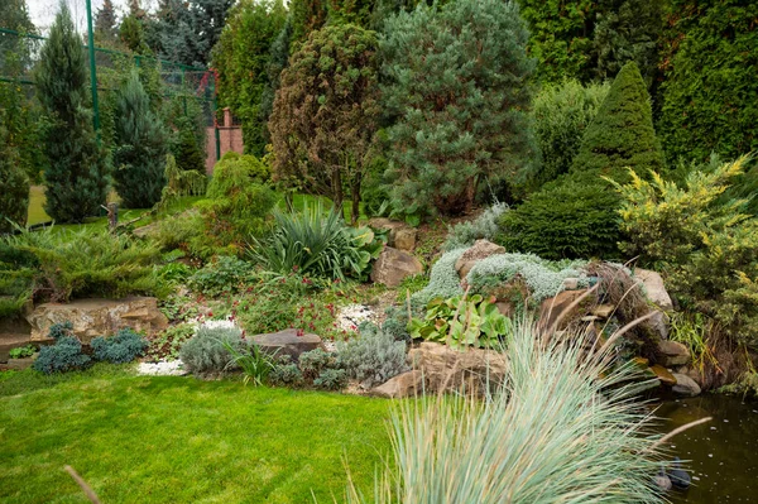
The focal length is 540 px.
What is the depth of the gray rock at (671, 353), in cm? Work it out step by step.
Edges: (656, 354), (690, 354)
Actual size ≈ 33.2 cm
Size in the image = 690 - 656 = 34 px
Depth = focal length × actual size / size in the image = 540 × 33.2 / 34 = 527.3 cm
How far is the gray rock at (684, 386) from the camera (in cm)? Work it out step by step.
Edges: (671, 388), (701, 388)
Actual size ≈ 27.8 cm
Size in the image = 701 - 671 = 30 px
Depth = focal length × actual size / size in the image = 540 × 27.8 / 30 = 500.4 cm
